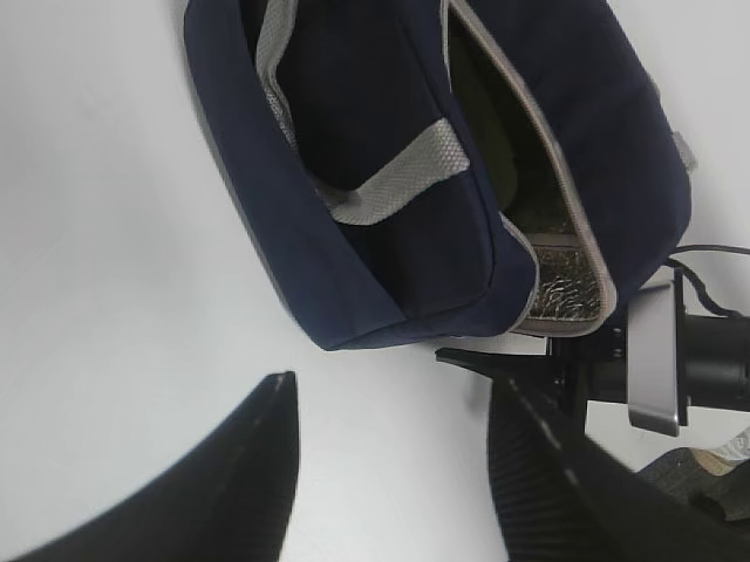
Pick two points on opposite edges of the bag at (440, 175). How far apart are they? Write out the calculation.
True size ~ 26.1 cm
Edges: (223, 175), (688, 175)
Size in pixels = 688 - 223 = 465 px
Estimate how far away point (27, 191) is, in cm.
33.8
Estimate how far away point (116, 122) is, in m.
0.35
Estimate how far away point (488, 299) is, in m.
0.24
